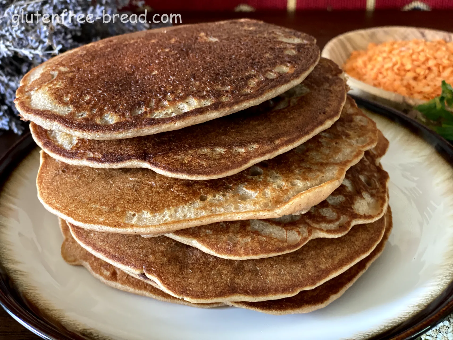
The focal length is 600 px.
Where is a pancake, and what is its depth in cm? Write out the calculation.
Location: (208, 196)
Edge pixels: (50, 210), (376, 142)
Size in pixels = √((376 − 50)² + (210 − 142)²) = 333 px
Real size ≈ 13.2 cm
Distance from the camera = focal length × real size / size in pixels = 600 × 13.2 / 333 = 23.8 cm
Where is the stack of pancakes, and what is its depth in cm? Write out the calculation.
Location: (211, 166)
Edge pixels: (15, 101), (390, 223)
Size in pixels = √((390 − 15)² + (223 − 101)²) = 394 px
Real size ≈ 15.9 cm
Distance from the camera = focal length × real size / size in pixels = 600 × 15.9 / 394 = 24.2 cm
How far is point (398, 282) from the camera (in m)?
0.246
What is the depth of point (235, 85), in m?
0.241
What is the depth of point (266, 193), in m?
0.231
